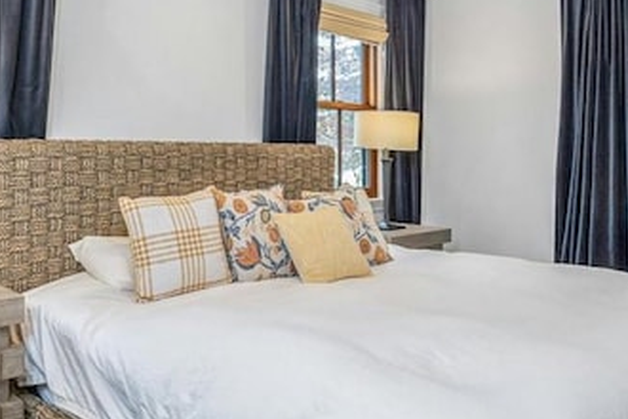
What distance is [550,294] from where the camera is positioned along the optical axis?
240 centimetres

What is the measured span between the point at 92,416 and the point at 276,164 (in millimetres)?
2020

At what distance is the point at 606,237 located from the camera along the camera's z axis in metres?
4.23

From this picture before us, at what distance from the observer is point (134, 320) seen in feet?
6.82

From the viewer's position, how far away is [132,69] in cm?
340

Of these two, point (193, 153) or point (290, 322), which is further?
point (193, 153)

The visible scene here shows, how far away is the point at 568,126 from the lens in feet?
14.6

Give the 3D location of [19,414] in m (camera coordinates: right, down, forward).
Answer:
(-1.02, 0.71, 2.26)

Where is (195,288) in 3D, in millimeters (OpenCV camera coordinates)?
(-461, 305, 2549)

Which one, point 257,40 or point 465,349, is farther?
point 257,40

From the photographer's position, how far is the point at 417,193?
16.7 feet

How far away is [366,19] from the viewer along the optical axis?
4.74 m

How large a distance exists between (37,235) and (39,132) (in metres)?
0.47

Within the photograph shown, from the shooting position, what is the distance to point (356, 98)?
4.94 metres

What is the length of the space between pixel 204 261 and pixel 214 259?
48 millimetres

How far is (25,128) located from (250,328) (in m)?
1.63

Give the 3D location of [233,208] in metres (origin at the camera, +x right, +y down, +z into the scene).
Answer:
(-0.35, 0.00, 2.84)

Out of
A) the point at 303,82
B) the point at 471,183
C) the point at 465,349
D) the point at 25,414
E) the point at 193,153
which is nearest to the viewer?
the point at 465,349

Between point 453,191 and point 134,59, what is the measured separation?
9.03ft

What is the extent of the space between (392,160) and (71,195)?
257 cm

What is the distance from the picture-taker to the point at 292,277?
111 inches

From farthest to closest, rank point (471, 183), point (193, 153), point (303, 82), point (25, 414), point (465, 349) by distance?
point (471, 183)
point (303, 82)
point (193, 153)
point (25, 414)
point (465, 349)

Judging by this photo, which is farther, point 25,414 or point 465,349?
point 25,414
